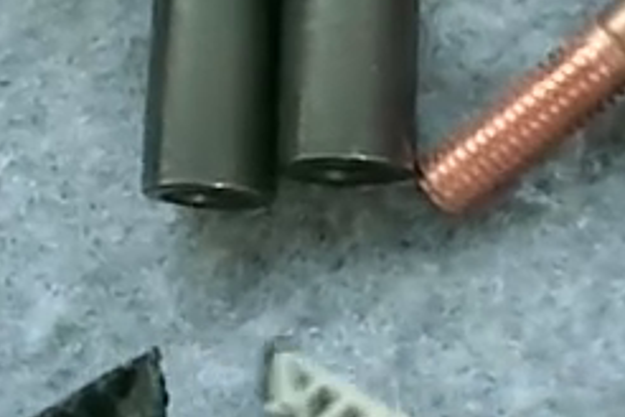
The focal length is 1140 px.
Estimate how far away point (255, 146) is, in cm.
14.7
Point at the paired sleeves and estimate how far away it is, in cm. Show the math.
Pixel: (351, 67)
Edges: (152, 48), (418, 55)
Span in the image = √((418 − 152)² + (55 − 48)²) = 266 px
True span ≈ 3.5 cm
Depth = focal length × true span / span in the image = 1140 × 3.5 / 266 = 15.0 cm
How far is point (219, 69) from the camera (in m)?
0.147
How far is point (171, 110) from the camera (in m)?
0.148
